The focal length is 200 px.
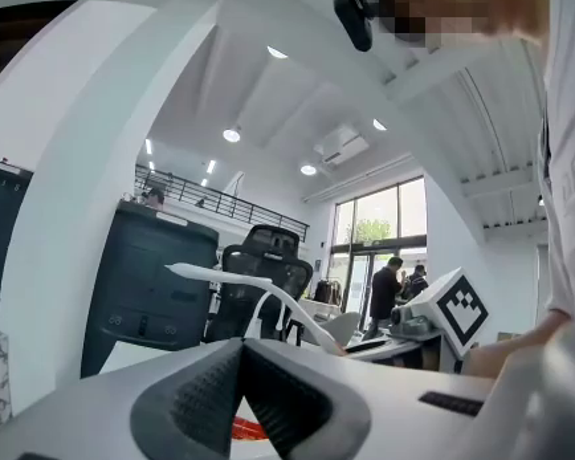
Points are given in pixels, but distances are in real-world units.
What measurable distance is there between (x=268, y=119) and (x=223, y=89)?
4.836ft

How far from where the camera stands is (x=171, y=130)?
5.00 m

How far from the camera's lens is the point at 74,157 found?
13.21 inches

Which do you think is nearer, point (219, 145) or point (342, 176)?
point (219, 145)

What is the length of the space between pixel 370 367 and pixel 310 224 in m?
7.53

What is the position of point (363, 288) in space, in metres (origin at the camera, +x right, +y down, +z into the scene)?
(2.290, 1.680, 5.820)

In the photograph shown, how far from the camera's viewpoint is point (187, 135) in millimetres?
5244

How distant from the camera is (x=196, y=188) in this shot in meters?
5.66

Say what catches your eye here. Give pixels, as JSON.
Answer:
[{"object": "squeegee", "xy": [212, 275]}]

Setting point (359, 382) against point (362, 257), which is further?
point (362, 257)

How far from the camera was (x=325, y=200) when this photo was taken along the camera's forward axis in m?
7.66

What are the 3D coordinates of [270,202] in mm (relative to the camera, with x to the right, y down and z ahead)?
(-543, -950, 6781)

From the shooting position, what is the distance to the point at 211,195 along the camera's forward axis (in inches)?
232.32

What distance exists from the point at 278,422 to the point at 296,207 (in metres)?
7.26

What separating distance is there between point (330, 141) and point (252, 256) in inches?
215.16

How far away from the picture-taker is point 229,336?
39.76 inches

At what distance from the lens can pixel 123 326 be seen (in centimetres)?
55.3

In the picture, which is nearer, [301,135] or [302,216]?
[301,135]
